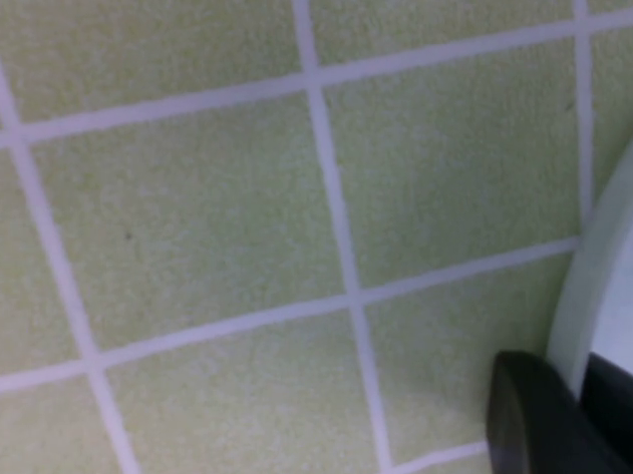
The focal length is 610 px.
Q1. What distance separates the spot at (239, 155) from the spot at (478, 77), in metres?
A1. 0.044 m

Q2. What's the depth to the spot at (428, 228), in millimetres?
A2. 114 mm

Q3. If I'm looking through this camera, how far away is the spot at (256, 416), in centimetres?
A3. 11.9 cm

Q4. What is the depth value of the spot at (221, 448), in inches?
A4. 4.7 in

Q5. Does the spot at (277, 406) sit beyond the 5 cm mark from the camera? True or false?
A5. true

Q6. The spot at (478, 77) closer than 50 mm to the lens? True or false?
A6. false

